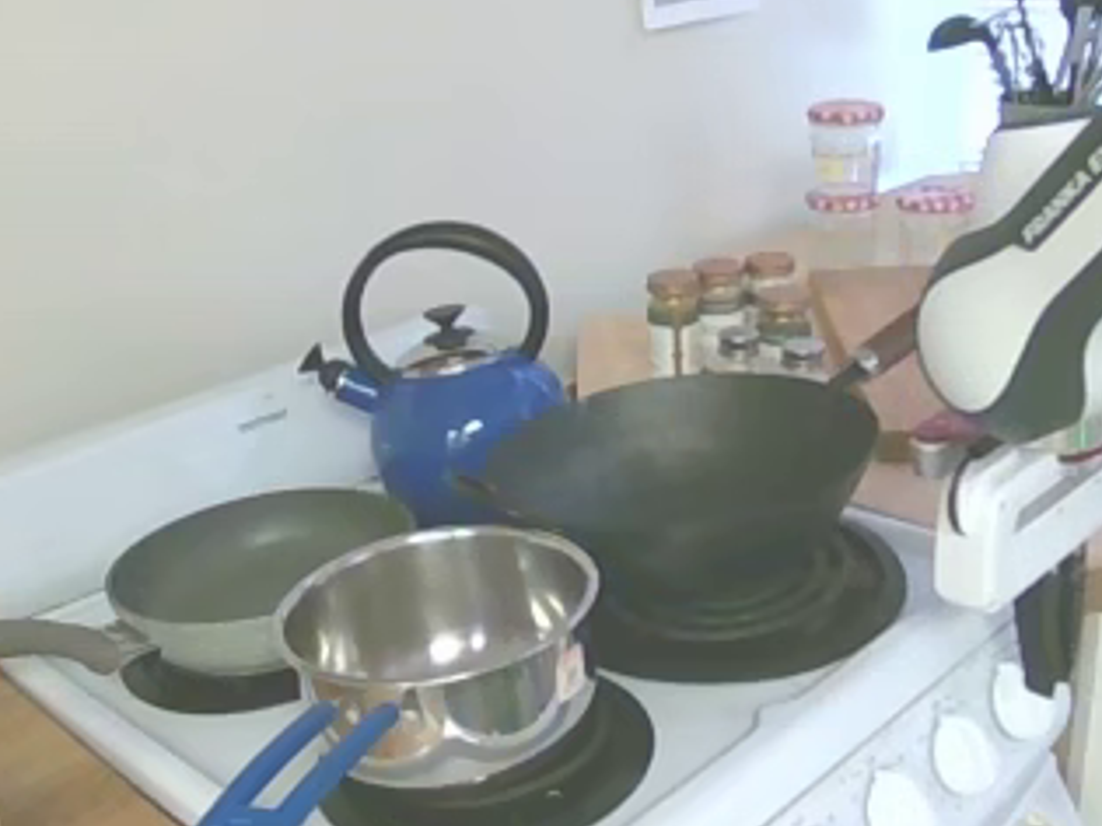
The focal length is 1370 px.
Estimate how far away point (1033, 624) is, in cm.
82.1
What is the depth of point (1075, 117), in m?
0.690
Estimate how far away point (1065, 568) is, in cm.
80.6
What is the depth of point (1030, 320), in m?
0.590
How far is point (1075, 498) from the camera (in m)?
0.783
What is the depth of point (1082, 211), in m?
0.555
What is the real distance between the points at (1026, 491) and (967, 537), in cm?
4.3
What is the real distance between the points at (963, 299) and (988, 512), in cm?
15.2
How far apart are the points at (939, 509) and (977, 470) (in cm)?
3.0
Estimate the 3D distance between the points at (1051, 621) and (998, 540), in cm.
11.0
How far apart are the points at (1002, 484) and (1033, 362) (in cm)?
14.6
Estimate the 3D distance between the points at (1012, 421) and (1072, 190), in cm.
11.3
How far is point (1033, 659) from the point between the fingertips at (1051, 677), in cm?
2.0
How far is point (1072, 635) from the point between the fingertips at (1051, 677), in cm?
3.3
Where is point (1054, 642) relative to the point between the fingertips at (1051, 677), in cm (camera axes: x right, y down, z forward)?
-0.8, -2.6, -2.9
